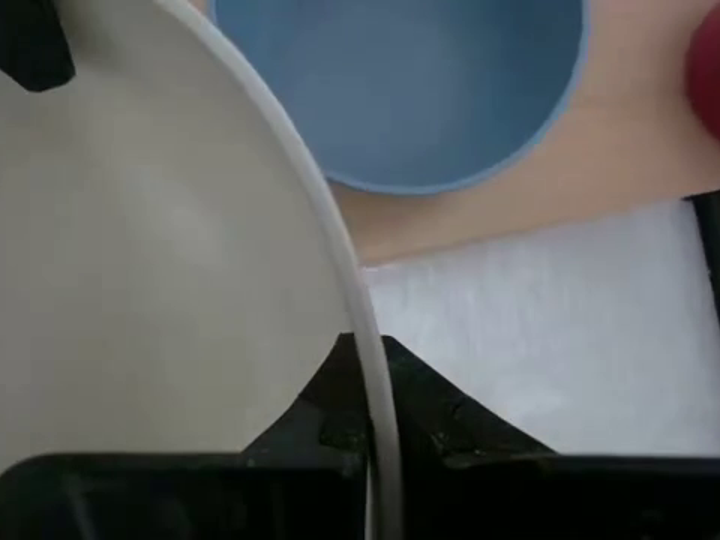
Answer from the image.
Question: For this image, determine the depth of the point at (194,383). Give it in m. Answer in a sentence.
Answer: I'd say 0.130 metres.

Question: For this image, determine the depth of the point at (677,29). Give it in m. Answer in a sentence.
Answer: I'd say 0.285 metres.

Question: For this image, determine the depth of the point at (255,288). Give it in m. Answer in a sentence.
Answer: I'd say 0.120 metres.

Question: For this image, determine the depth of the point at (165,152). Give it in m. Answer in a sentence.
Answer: I'd say 0.113 metres.

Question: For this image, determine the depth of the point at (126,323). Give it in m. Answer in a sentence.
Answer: I'd say 0.131 metres.

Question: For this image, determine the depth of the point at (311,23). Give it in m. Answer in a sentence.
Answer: I'd say 0.248 metres.

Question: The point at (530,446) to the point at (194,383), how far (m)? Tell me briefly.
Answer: approx 0.096 metres

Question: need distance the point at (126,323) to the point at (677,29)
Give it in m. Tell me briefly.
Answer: Roughly 0.325 metres in a straight line.

